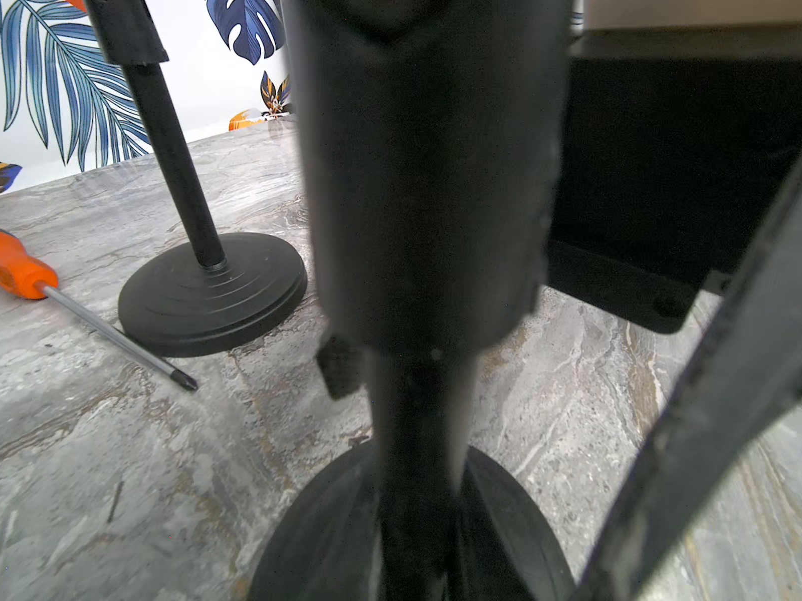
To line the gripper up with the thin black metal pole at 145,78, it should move 5 inches left and 4 inches up.
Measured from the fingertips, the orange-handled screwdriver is 11 inches away.
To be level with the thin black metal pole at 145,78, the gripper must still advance 5 inches.
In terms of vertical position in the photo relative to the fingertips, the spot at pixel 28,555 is further down.
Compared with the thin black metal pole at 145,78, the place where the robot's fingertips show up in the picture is lower.
